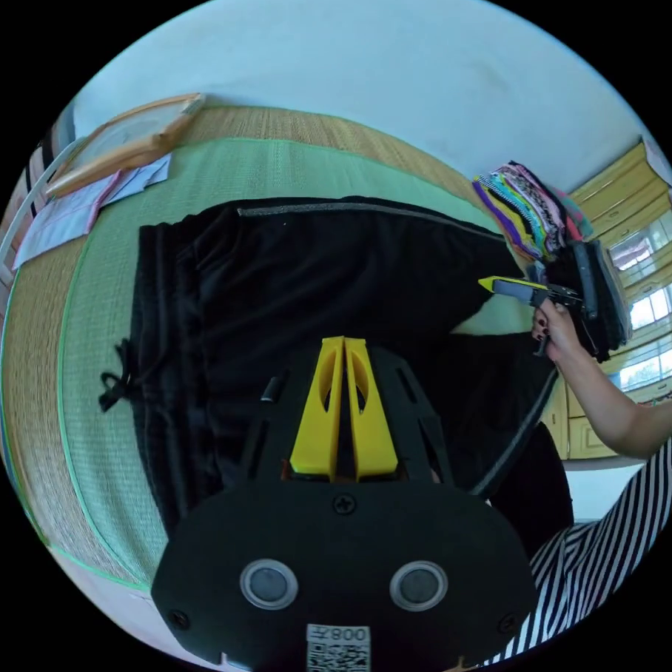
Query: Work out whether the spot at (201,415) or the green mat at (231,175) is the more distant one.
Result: the green mat at (231,175)
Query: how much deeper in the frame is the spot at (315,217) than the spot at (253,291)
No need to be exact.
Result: approx. 0.06 metres
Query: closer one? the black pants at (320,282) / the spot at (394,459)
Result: the spot at (394,459)
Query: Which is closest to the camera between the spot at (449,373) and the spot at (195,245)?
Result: the spot at (195,245)
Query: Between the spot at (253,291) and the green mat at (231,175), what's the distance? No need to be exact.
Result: approx. 0.24 metres
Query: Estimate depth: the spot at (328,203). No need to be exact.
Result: approx. 0.30 metres
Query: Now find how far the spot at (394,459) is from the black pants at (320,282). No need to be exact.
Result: approx. 0.23 metres
